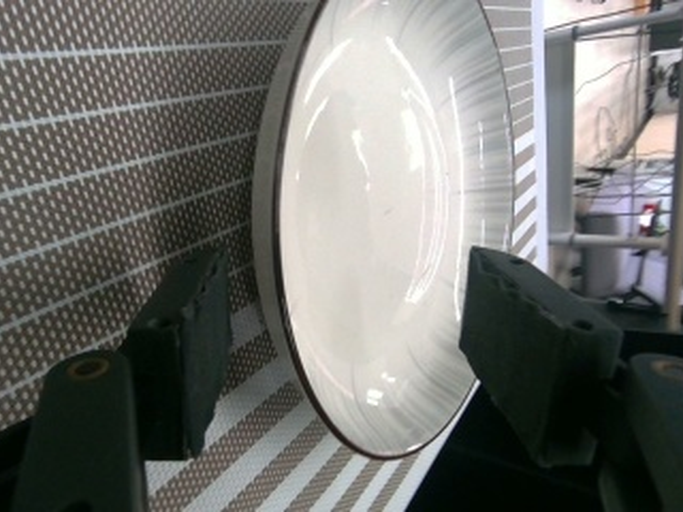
(1) Work out how far the spot at (216, 466) is from the camera's viewpoint. Answer in cm.
Solution: 13.8
(2) Give me the range from the camera to the spot at (594, 161). Answer in cm.
Solution: 249.5
(3) Can you tell me whether the spot at (199, 295) or the spot at (199, 199) is closer to the camera?
Solution: spot at (199, 295)
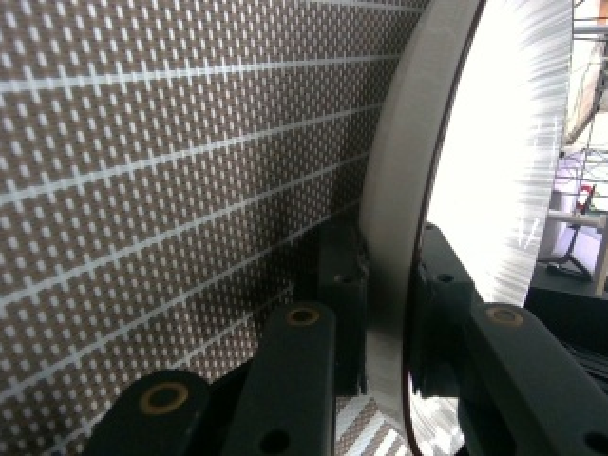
(4) Work out how far the spot at (183, 333) is from the camera's viewpoint. Answer in cm.
Solution: 8.0
(5) Give me the range from the camera to the spot at (145, 263). Answer in cm.
Solution: 7.1
(6) Can you tell me whether the spot at (310, 228) or the spot at (344, 312) is closer to the camera?
Solution: spot at (344, 312)
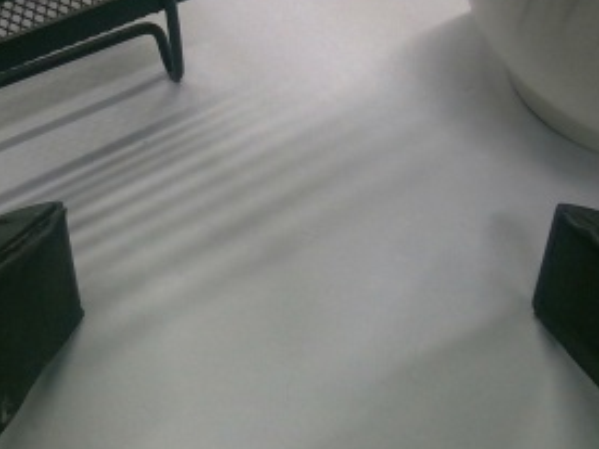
(7) Work out how far the spot at (485, 380) is from the camera's viewpoint. Answer in cm.
Solution: 9.3
(8) Give me the range from the camera to the spot at (543, 382). Answer in cm.
Solution: 9.4
(9) Can you tell me whether the spot at (94, 116) or the spot at (150, 393) is closer to the camera?
Solution: spot at (150, 393)
